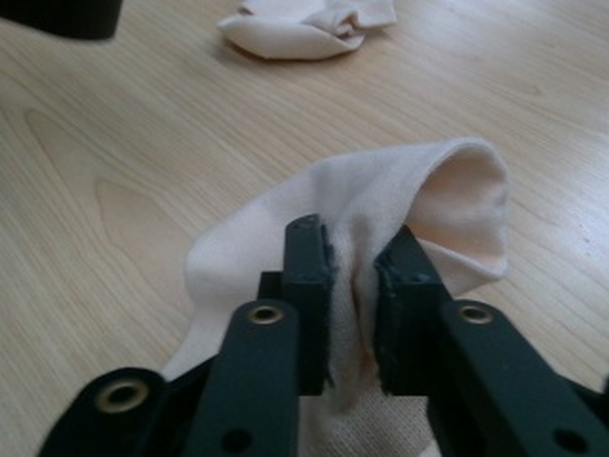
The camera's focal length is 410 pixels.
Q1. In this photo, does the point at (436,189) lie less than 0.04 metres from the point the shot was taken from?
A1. no

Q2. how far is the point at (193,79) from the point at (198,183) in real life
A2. 0.074 metres

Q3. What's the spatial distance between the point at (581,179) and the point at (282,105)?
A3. 0.151 metres

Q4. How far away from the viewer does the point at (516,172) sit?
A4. 0.195 metres

